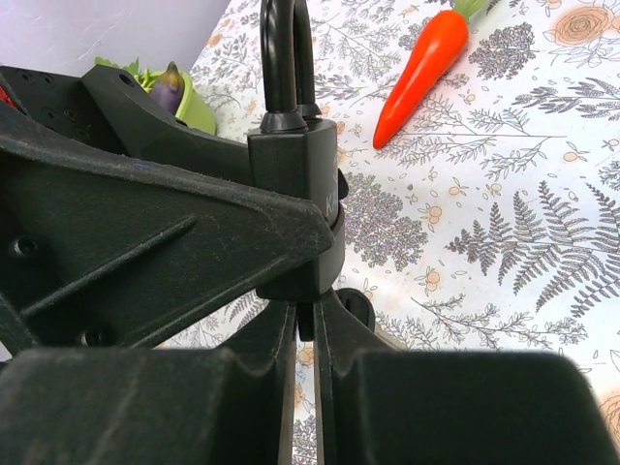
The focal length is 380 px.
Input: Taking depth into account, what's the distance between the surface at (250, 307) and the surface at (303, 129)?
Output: 0.339 m
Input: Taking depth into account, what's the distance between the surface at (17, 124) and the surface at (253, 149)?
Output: 0.059 m
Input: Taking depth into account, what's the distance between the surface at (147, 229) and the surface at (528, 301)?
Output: 0.268 m
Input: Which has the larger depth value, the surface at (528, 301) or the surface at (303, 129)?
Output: The surface at (528, 301)
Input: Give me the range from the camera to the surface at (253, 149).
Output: 0.099 m
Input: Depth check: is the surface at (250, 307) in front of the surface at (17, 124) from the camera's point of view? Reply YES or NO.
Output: NO
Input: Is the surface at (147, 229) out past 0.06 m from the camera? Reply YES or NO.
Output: YES
